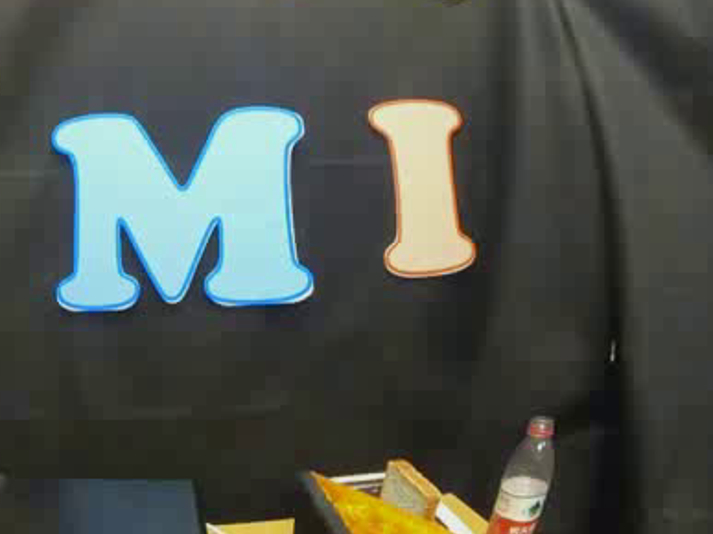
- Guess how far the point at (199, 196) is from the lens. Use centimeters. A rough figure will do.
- 77 centimeters, roughly.
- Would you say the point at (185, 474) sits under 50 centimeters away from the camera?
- nope
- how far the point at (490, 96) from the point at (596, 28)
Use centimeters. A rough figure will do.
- About 30 centimeters apart.
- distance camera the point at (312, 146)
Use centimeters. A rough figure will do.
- Looks like 84 centimeters.
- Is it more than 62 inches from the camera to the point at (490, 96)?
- nope
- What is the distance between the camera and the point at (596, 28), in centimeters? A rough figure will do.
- Roughly 97 centimeters from the viewpoint.
